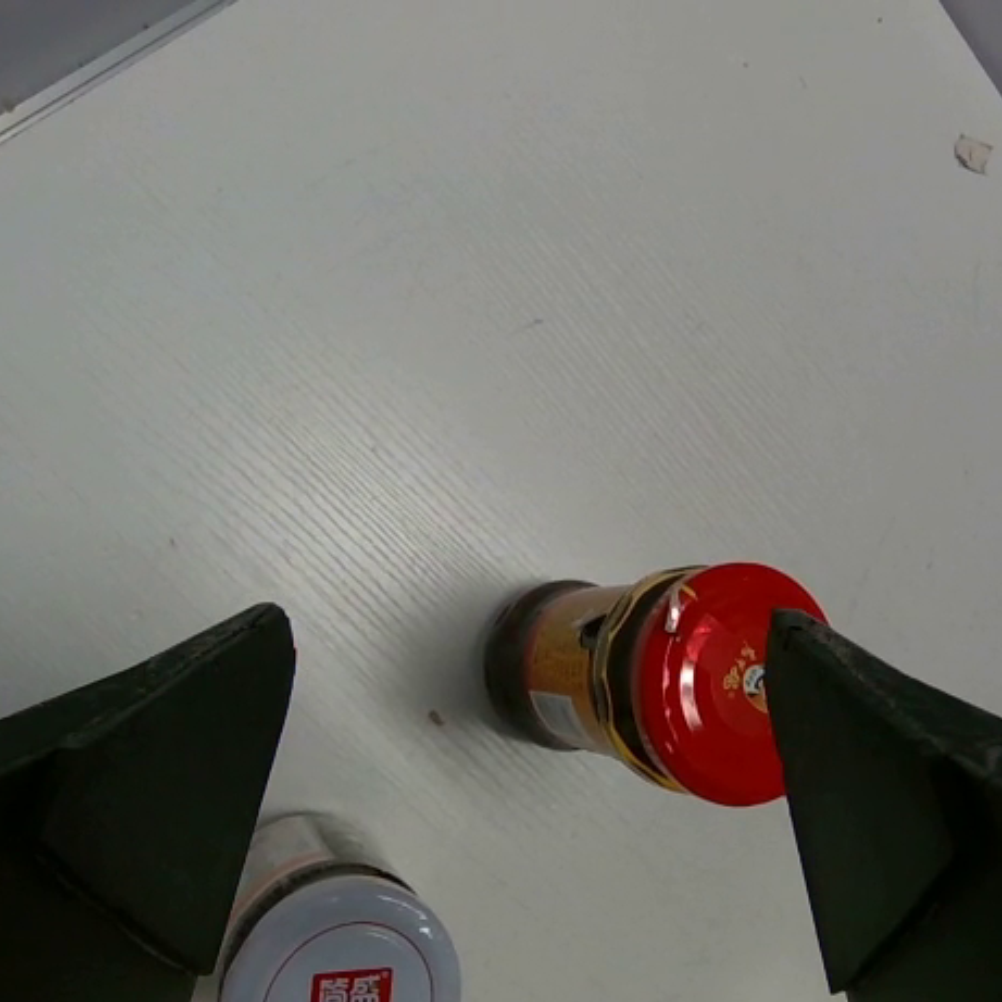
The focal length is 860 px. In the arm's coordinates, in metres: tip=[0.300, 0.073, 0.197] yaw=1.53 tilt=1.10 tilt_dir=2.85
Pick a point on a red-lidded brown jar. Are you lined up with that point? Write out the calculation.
Red-lidded brown jar: at (642, 674)
Where the gripper would land if lowered vertically: (318, 645)
Error right in the picture ≈ 0.056 m
Error up in the picture ≈ -0.010 m
Picture right, in the arm's axes = (cos(yaw), sin(yaw)) = (cos(1.53), sin(1.53)) = (0.041, 0.999)
Picture up, in the arm's axes = (-sin(yaw), cos(yaw)) = (-0.999, 0.041)
Move = error right × picture right + error up × picture up = 0.056 × (0.041, 0.999) + (-0.010) × (-0.999, 0.041) = (0.012, 0.056) m
Goal = tip + move = (0.300, 0.073) + (0.012, 0.056) = (0.312, 0.129) m
Distance to move = √(0.012² + 0.056²) = 0.057 m
Lined up (within 0.02 m)? 0.057 ≥ 0.02, so no
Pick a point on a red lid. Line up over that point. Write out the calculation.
Red lid: at (698, 672)
Where the gripper would land if lowered vertically: (318, 645)
Error right in the picture ≈ 0.070 m
Error up in the picture ≈ -0.009 m
Picture right, in the arm's axes = (cos(yaw), sin(yaw)) = (cos(1.53), sin(1.53)) = (0.041, 0.999)
Picture up, in the arm's axes = (-sin(yaw), cos(yaw)) = (-0.999, 0.041)
Move = error right × picture right + error up × picture up = 0.070 × (0.041, 0.999) + (-0.009) × (-0.999, 0.041) = (0.012, 0.070) m
Goal = tip + move = (0.300, 0.073) + (0.012, 0.070) = (0.312, 0.143) m
Distance to move = √(0.012² + 0.070²) = 0.071 m
Lined up before moving (within 0.02 m)? 0.071 ≥ 0.02, so no
